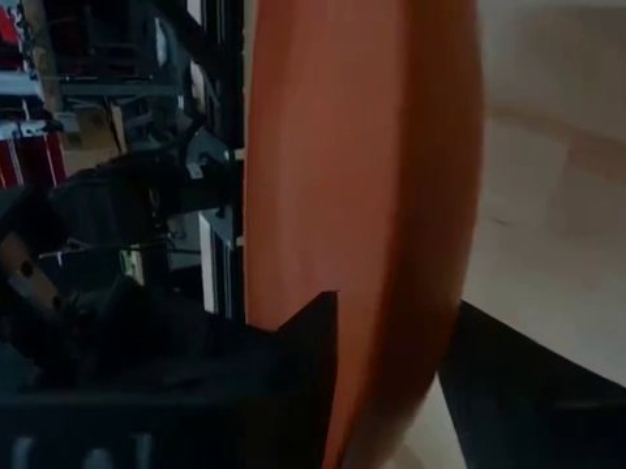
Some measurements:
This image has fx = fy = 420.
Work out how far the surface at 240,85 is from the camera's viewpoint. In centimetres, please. 43.7 centimetres
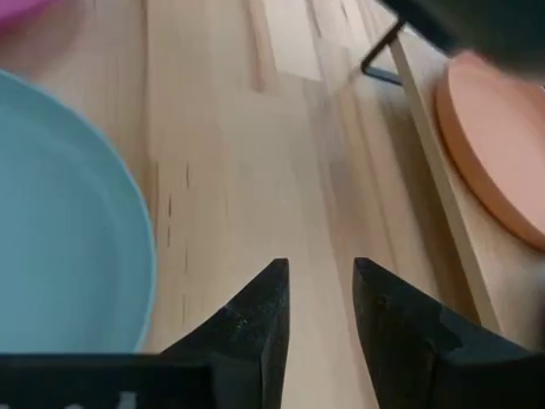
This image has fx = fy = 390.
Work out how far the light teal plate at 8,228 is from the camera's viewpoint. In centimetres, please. 16.8 centimetres
